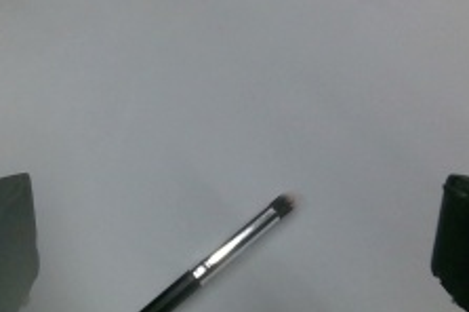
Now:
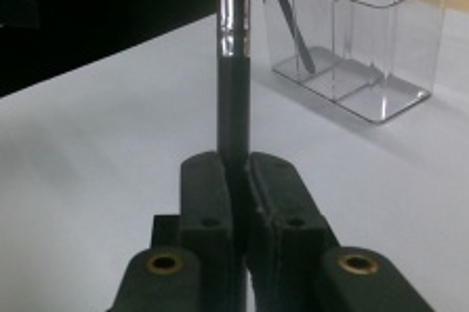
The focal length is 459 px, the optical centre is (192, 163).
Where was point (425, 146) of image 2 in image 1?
out of view
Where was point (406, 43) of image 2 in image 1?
out of view
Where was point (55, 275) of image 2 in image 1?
out of view
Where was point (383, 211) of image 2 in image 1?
[323, 47]
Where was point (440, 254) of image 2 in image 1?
[377, 92]
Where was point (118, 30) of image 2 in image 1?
out of view
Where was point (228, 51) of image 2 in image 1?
moved
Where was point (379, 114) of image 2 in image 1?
out of view
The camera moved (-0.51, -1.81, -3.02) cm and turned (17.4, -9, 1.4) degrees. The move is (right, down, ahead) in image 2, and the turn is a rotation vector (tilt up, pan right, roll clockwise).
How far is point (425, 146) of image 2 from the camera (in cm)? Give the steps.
Same point in image 1: out of view, so can't triangulate
Estimated depth ~ 29.2 cm
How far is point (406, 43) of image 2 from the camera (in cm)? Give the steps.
Same point in image 1: out of view, so can't triangulate
Estimated depth ~ 29.3 cm
